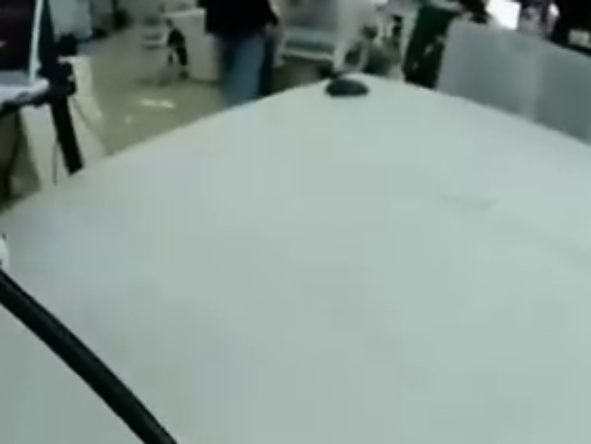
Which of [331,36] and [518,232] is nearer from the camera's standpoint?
[518,232]

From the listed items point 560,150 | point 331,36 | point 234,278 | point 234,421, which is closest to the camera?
point 234,421

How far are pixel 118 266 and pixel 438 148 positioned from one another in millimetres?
545

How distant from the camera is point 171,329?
1.097 feet

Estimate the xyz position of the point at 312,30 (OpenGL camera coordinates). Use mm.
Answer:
(151, 1253, -2723)

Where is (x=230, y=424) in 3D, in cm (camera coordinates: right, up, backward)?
(-3.9, -12.8, -26.1)

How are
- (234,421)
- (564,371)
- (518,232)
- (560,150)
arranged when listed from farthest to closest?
(560,150) > (518,232) > (564,371) > (234,421)

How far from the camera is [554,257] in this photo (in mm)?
456

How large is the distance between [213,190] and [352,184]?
0.177 meters

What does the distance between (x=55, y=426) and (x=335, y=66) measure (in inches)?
110.54

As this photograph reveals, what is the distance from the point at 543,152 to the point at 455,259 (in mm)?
523

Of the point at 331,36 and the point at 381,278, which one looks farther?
the point at 331,36

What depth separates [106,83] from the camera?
4.116m

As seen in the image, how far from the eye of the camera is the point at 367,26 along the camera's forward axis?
9.737 ft

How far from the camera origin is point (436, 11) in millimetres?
2360

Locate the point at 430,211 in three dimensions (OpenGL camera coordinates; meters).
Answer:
(0.163, 0.017, -0.523)

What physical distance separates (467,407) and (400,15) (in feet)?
18.084

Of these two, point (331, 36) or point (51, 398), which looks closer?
point (51, 398)

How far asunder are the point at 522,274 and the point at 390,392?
228 mm

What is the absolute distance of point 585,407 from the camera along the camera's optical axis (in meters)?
0.275

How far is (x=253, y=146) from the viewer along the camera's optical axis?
687 millimetres

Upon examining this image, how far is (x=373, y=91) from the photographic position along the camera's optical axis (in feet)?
3.440

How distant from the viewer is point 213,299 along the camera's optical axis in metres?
0.368
